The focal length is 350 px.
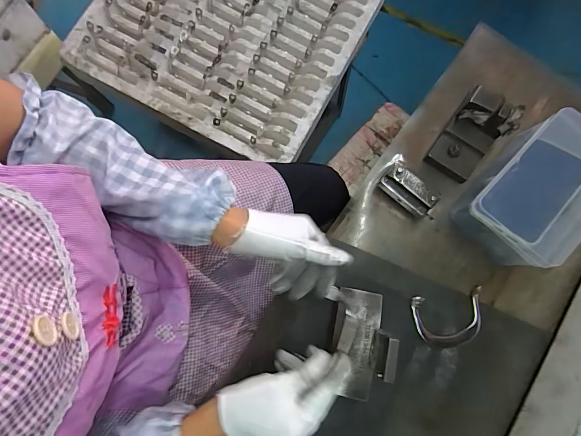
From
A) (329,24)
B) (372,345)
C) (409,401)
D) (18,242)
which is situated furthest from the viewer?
(329,24)

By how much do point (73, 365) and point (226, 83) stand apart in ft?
2.117

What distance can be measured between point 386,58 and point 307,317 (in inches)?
51.23

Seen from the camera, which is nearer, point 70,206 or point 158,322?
point 70,206

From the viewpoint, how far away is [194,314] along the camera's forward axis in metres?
0.518

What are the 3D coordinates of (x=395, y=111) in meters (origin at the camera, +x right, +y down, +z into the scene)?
(0.284, -0.288, 0.956)

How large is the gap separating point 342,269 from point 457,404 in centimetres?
21.9

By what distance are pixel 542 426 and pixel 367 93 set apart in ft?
4.094

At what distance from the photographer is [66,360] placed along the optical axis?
23.4 cm

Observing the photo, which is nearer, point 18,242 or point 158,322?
point 18,242

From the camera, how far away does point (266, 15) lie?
78.8 cm

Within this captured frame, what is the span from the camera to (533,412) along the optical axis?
41.0 centimetres

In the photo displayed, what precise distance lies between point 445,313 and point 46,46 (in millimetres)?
938

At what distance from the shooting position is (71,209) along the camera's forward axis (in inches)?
10.99

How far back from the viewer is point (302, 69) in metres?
0.786

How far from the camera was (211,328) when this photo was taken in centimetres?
54.8

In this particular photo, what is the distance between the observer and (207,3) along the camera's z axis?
2.610 feet

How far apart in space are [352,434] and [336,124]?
1.122 meters

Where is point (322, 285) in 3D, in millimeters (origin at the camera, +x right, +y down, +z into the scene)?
(35, 74, 386)

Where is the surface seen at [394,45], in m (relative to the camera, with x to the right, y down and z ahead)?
(0.428, -0.710, 1.448)

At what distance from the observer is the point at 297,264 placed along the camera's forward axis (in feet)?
1.343

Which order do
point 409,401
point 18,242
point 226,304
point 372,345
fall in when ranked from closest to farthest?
point 18,242
point 372,345
point 409,401
point 226,304
